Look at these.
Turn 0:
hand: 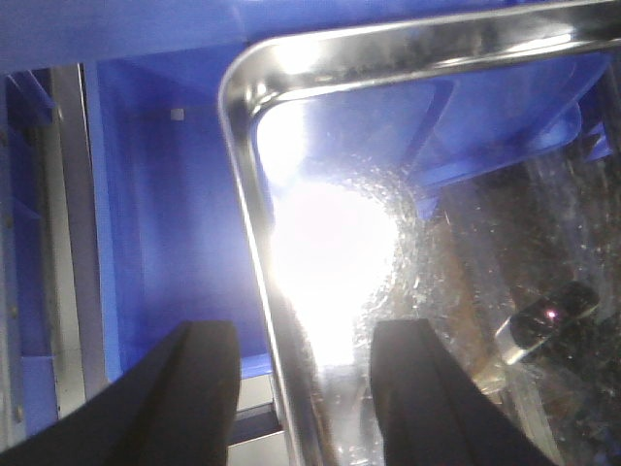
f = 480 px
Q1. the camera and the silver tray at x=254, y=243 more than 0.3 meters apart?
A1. no

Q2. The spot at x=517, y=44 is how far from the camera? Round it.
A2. Estimated at 0.22 meters.

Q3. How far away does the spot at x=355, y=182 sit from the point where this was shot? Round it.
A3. 0.22 meters or so.

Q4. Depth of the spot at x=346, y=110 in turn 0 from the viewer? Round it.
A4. Close to 0.22 meters.

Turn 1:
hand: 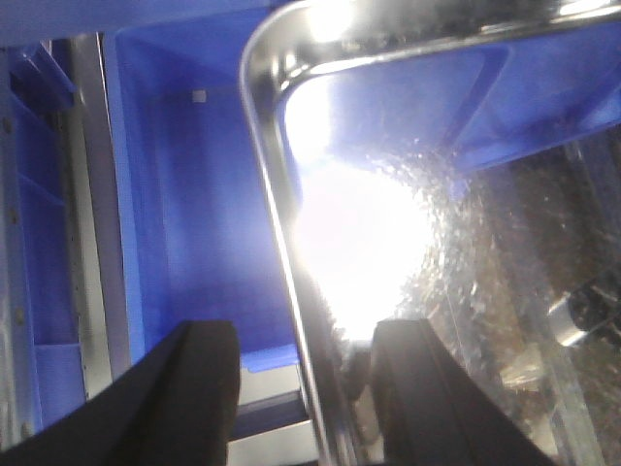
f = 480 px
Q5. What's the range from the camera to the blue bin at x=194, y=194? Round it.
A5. That's 0.75 meters.

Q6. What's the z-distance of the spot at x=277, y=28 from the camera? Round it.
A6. Approximately 0.16 meters.

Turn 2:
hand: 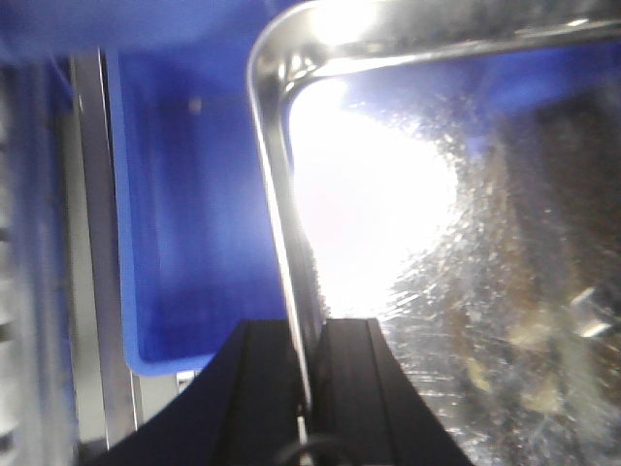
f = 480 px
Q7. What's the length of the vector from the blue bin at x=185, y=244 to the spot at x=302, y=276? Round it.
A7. 0.55 meters or so.

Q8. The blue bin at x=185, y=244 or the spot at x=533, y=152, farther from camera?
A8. I'd go with the blue bin at x=185, y=244.

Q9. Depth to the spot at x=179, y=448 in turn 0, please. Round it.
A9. About 0.07 meters from the camera.

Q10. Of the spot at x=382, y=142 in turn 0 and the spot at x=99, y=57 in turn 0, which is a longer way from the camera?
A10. the spot at x=382, y=142 in turn 0

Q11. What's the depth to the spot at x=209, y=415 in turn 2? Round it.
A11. The spot at x=209, y=415 in turn 2 sits about 0.08 meters away.

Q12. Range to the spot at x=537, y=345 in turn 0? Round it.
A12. It's 0.21 meters away.

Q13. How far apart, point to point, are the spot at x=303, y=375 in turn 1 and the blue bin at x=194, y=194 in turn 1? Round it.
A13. 0.64 meters or so.

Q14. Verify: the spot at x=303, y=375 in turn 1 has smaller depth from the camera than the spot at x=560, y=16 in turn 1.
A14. yes

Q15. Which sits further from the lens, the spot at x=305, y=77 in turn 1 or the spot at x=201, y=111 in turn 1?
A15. The spot at x=201, y=111 in turn 1 is further away.

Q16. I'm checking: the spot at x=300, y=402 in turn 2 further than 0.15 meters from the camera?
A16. no

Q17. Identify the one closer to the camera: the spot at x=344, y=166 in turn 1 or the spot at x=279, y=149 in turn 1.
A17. The nearer one is the spot at x=279, y=149 in turn 1.

